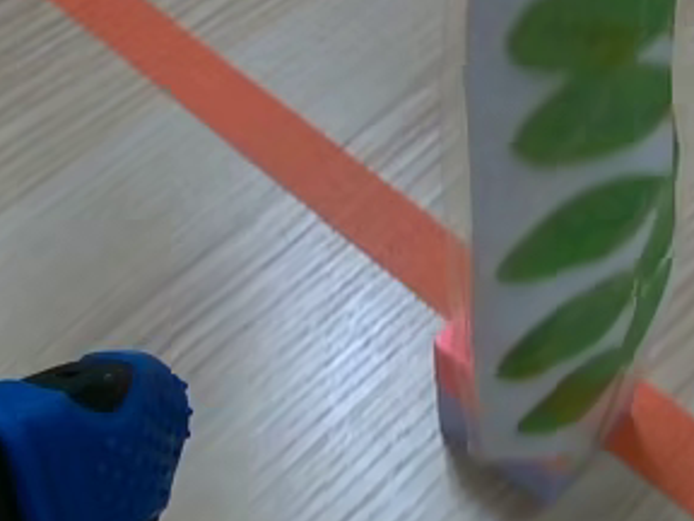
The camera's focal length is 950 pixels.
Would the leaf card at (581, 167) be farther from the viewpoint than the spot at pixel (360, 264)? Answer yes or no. no
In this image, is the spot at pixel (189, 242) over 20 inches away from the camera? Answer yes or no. no
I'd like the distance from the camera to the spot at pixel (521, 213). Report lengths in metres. around 0.128 metres
